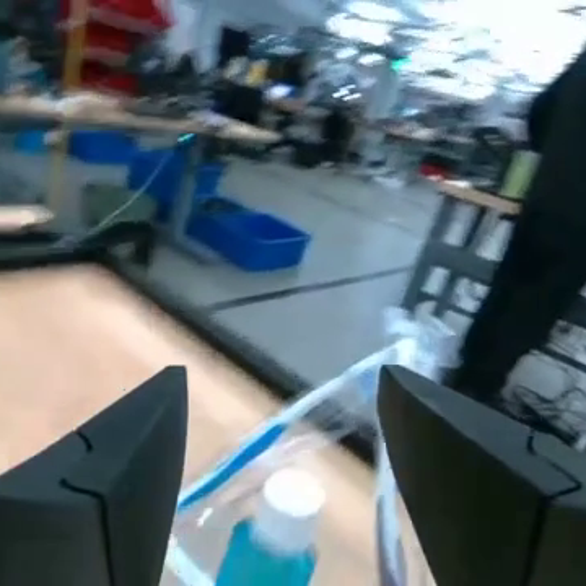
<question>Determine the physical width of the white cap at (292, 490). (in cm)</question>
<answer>I'd put it at 2.1 cm.</answer>
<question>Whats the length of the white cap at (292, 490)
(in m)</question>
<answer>Maybe 0.032 m.</answer>
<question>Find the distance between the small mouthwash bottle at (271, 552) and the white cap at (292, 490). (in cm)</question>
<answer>roughly 2.4 cm</answer>
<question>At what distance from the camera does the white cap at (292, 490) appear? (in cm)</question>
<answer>About 20.4 cm.</answer>
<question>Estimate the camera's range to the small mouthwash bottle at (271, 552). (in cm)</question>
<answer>Its depth is about 19.7 cm.</answer>
